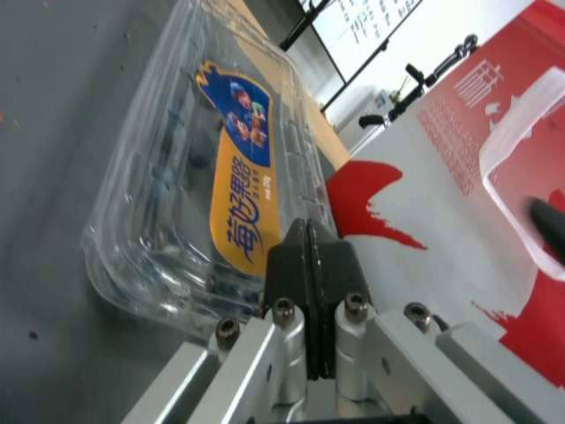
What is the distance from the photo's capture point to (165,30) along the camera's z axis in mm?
239

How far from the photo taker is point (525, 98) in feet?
0.82

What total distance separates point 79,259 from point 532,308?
34.1 centimetres

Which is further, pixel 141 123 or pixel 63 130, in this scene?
pixel 141 123

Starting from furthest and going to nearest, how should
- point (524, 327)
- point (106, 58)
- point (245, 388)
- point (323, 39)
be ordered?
point (323, 39) > point (524, 327) > point (106, 58) > point (245, 388)

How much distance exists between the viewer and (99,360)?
0.10 meters

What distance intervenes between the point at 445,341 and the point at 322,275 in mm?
45

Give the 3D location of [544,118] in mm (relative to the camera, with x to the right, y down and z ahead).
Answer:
(245, -67, 265)

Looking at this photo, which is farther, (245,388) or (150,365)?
(150,365)

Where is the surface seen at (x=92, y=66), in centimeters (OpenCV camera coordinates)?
(-10.3, -6.0, 15.4)

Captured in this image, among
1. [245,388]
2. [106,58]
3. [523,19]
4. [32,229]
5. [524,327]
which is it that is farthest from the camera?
[523,19]

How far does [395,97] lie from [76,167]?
125.60 inches

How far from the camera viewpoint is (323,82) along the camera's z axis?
3.04 m

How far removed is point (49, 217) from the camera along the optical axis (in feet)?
0.34

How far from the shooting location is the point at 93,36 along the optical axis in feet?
0.54

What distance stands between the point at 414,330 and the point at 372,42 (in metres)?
2.86

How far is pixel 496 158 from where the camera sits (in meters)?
0.24

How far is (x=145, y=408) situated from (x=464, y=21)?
3317 millimetres

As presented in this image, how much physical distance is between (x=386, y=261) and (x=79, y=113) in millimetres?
308

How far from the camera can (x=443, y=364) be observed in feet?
0.23

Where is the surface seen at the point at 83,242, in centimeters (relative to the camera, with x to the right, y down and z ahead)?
(-7.6, 0.8, 10.8)

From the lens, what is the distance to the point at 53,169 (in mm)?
111
